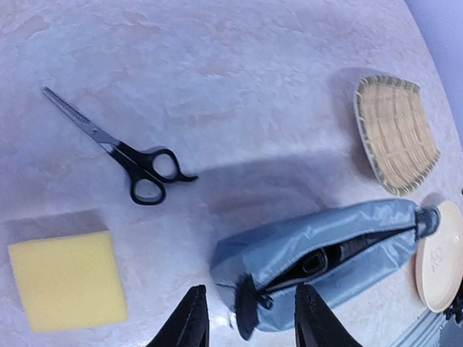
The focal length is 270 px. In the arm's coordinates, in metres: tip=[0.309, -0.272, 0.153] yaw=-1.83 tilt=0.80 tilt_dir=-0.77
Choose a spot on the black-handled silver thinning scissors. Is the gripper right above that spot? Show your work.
Black-handled silver thinning scissors: at (136, 161)
Spot straight below the gripper: (176, 255)
Gap right in the image: about -0.036 m
Gap up in the image: about 0.078 m
Image right, in the arm's axes = (cos(yaw), sin(yaw)) = (cos(-1.83), sin(-1.83)) = (-0.256, -0.967)
Image up, in the arm's axes = (-sin(yaw), cos(yaw)) = (0.967, -0.256)
Move = gap right * image right + gap up * image up = -0.036 * (-0.256, -0.967) + 0.078 * (0.967, -0.256) = (0.085, 0.015) m
Goal = tip + move = (0.309, -0.272) + (0.085, 0.015) = (0.394, -0.257) m
Length of the move = sqrt(0.085^2 + 0.015^2) = 0.086 m
Lined up (within 0.02 m)? 0.086 >= 0.02, so no
